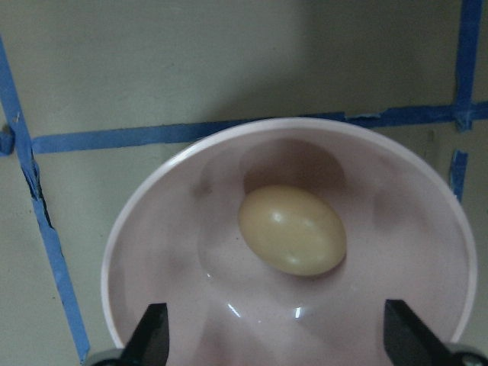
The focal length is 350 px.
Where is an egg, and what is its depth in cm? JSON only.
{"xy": [292, 229], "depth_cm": 16.8}
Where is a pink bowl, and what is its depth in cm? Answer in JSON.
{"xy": [177, 251], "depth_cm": 19.0}
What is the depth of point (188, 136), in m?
0.191
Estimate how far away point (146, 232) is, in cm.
15.8
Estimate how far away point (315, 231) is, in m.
0.168
